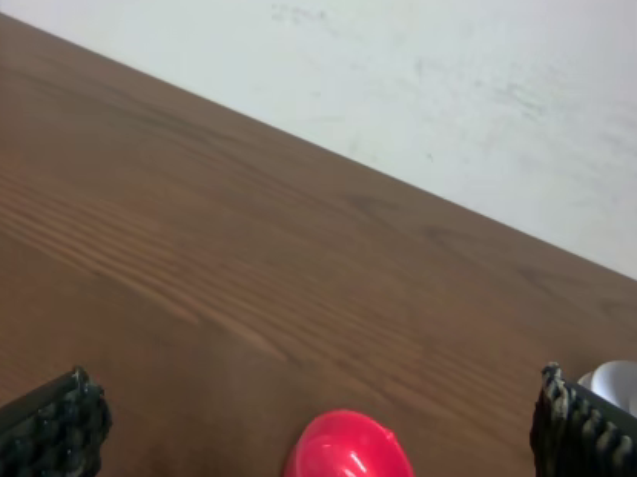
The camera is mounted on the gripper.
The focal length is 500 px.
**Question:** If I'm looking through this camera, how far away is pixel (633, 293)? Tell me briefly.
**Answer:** The range from the camera to pixel (633, 293) is 0.55 m.

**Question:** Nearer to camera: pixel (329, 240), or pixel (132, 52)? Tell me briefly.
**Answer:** Pixel (329, 240) and pixel (132, 52) differ in depth, and the closer of them is pixel (329, 240).

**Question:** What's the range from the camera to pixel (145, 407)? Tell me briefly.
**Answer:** In camera coordinates, pixel (145, 407) has a depth of 0.26 m.

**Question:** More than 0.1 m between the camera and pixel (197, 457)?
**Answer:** Yep.

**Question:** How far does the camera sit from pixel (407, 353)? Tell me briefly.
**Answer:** From the lens, pixel (407, 353) is about 0.36 m away.

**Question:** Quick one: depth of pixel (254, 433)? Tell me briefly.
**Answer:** Pixel (254, 433) lies at roughly 0.27 m from the camera.

